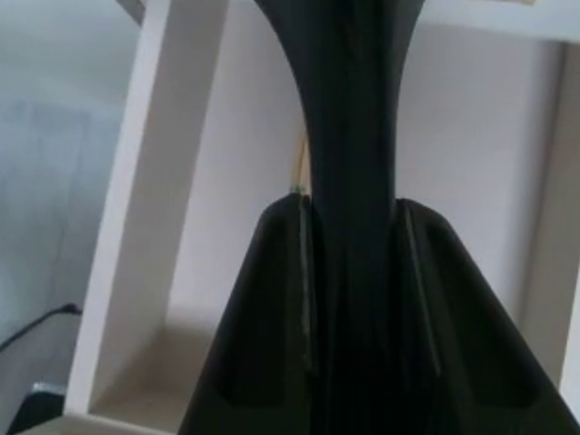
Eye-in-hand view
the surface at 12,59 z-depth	707 mm
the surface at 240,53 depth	605 mm
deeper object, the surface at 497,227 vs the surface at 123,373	the surface at 497,227
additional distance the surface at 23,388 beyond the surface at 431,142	159 mm
